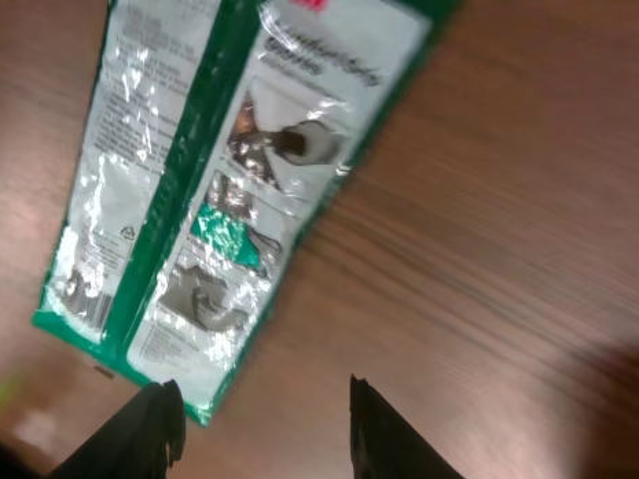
Moving straight along its axis, the tool tip reaches the level of the package at column 248, row 88 after 14.1 centimetres.
Relative to where the gripper currently aims, the package at column 248, row 88 lies 0.4 centimetres to the left and 5.2 centimetres up.
